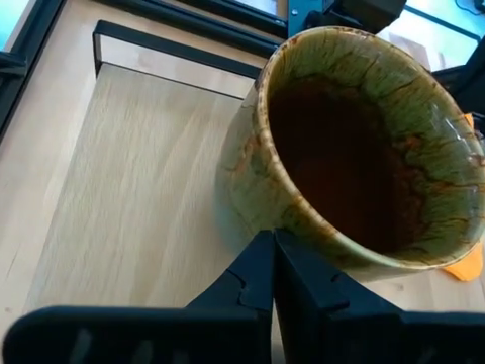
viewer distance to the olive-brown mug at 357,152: 18.5 cm
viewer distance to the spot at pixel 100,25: 20.1 cm
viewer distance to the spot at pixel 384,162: 17.9 cm
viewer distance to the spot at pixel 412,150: 16.7 cm
